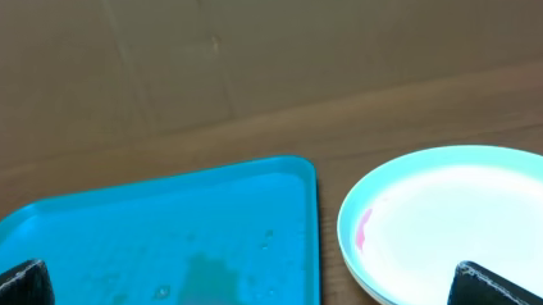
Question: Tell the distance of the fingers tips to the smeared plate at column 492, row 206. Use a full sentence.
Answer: The distance from the fingertips to the smeared plate at column 492, row 206 is 0.305 metres.

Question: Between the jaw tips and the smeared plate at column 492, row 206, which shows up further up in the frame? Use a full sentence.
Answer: The smeared plate at column 492, row 206 is further up in the frame.

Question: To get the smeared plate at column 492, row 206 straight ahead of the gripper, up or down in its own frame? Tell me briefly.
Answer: It's down.

